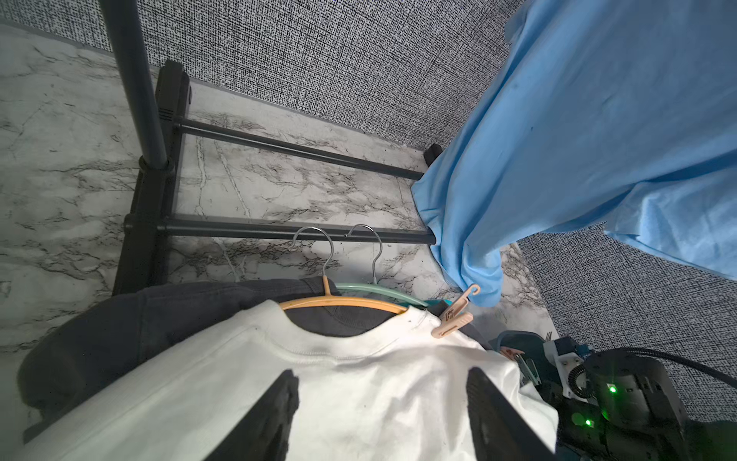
For the dark garment at pixel x=119, y=327 and the white t-shirt at pixel x=358, y=400, whose distance to the camera is larger?
Answer: white t-shirt
How far away does the spot at x=557, y=326 sit from the point where this was shot (cm)?
Answer: 70.4
What is the Euclidean distance between the white t-shirt at pixel x=358, y=400 and the dark garment at pixel x=119, y=327 (cm)?
Answer: 17.9
